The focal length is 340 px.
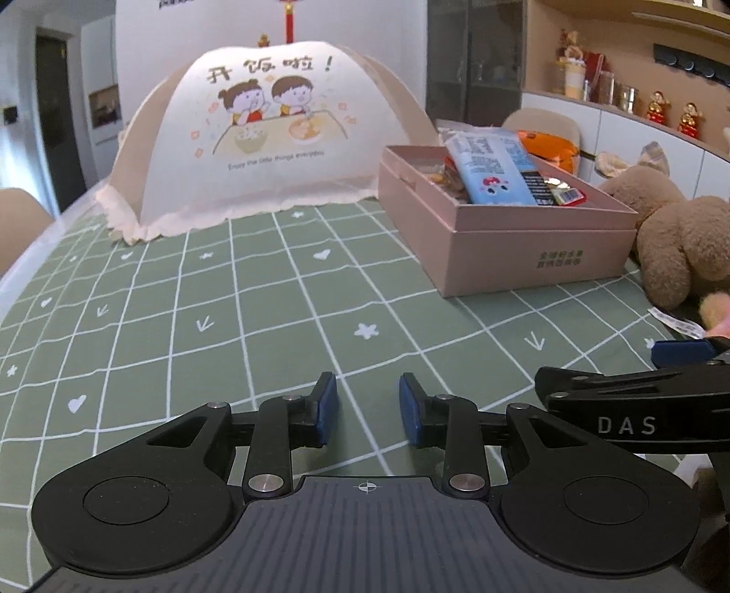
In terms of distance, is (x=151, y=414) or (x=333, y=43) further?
(x=333, y=43)

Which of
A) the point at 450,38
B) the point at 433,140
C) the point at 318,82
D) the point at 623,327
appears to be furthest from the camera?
the point at 450,38

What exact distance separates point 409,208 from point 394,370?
0.507 ft

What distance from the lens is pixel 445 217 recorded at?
0.706 ft

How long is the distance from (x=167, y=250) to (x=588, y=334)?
1.237 ft

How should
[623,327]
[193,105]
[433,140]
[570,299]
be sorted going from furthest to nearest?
1. [433,140]
2. [193,105]
3. [570,299]
4. [623,327]

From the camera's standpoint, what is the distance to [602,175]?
0.32m

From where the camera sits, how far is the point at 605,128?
843 millimetres

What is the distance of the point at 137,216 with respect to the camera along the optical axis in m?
0.36

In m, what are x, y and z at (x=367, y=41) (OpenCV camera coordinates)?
(0.013, -1.492, 1.547)

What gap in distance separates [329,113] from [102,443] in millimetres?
421

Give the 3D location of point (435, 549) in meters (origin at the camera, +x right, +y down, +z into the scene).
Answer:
(0.011, 0.040, 0.043)

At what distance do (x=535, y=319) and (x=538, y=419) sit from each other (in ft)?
0.49

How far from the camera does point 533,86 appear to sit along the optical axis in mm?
1110

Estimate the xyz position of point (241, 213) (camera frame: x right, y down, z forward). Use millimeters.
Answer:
(-141, -99, 362)

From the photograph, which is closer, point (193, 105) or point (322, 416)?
point (322, 416)

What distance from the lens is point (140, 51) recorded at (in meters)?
1.14

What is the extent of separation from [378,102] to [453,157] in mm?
206

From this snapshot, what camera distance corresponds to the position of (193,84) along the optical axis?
1.122ft

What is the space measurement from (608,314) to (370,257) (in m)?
0.20

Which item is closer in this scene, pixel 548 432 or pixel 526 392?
pixel 548 432

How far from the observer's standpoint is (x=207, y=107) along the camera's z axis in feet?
1.15

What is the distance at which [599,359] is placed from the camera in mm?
181
